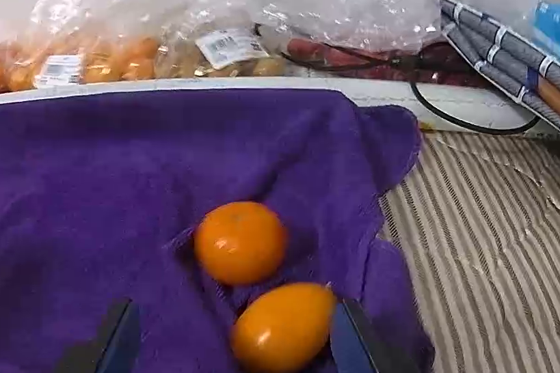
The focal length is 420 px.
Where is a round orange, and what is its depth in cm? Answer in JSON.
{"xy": [241, 242], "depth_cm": 17.9}
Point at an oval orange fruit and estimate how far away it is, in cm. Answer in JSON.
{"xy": [282, 330], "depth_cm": 14.4}
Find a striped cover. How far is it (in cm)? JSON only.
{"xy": [535, 282], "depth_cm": 18.1}
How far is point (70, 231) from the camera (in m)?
0.227
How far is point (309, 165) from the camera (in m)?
0.237
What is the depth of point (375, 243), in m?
0.166
